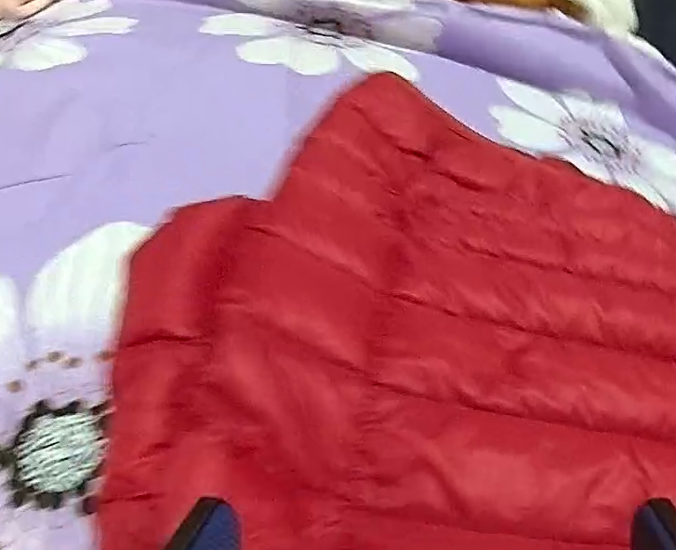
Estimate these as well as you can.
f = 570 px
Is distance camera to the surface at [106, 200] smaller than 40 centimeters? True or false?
true
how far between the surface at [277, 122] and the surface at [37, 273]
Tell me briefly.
20.3 centimeters or so.
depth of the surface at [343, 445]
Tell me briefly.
About 13.2 centimeters.
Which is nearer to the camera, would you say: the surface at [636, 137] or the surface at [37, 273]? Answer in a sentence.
The surface at [37, 273] is the nearer one.
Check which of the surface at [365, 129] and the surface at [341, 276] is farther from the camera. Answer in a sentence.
The surface at [365, 129] is more distant.
